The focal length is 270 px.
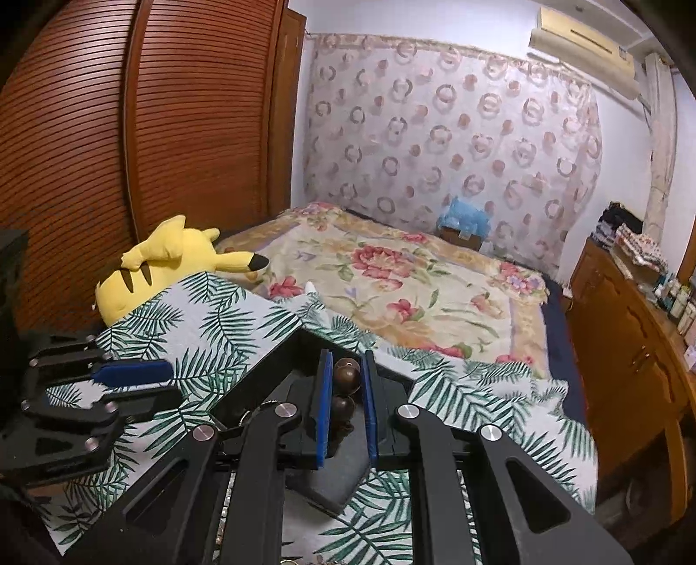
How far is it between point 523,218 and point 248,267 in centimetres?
180.0

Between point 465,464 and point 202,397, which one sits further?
point 202,397

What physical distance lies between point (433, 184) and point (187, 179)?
63.09 inches

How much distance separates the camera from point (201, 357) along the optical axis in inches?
11.24

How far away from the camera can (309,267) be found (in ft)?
3.242

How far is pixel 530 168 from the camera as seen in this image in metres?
1.369

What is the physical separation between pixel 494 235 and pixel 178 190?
76.56 inches

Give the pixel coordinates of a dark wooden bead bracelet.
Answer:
[344, 383]

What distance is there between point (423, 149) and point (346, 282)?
4.428ft

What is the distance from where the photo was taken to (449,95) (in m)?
1.381

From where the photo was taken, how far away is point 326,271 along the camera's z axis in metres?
0.990

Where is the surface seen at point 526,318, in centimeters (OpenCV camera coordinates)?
(69.4, 9.8, 86.7)

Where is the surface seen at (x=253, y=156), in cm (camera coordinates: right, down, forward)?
(-44.4, -65.3, 110.7)

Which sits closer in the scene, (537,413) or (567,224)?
(537,413)

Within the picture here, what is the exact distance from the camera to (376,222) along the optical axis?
1.417 m

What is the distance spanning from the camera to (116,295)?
48.3 cm

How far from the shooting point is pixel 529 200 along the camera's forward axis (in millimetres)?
1473

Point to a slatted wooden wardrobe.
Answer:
(131, 152)

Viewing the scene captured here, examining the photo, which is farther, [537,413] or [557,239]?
[557,239]
